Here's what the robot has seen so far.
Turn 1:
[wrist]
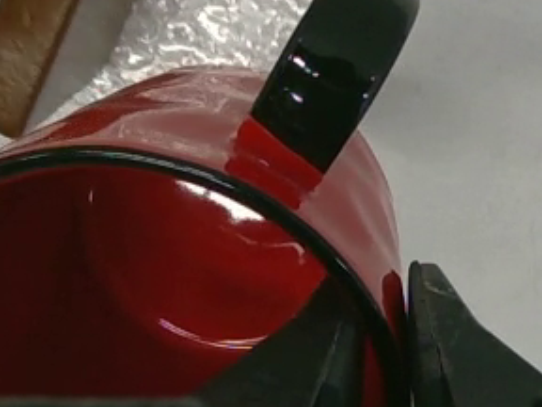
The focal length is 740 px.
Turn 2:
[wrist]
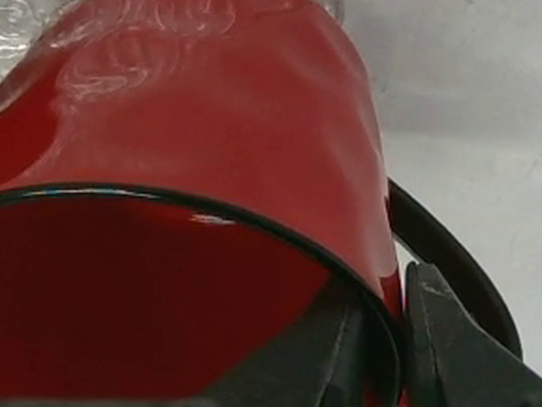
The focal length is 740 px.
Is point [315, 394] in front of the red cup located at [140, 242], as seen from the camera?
yes
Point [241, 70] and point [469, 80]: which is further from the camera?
point [469, 80]
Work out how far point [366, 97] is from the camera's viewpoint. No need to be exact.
16 centimetres
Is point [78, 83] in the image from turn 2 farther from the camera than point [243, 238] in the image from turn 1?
no
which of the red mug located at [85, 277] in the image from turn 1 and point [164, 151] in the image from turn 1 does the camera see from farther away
the red mug located at [85, 277] in the image from turn 1
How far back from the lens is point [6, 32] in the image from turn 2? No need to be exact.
19 centimetres
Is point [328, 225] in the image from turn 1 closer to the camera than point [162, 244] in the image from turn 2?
yes
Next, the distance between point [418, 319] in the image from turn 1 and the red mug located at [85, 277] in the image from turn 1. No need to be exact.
11 centimetres
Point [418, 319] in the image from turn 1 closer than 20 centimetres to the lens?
yes
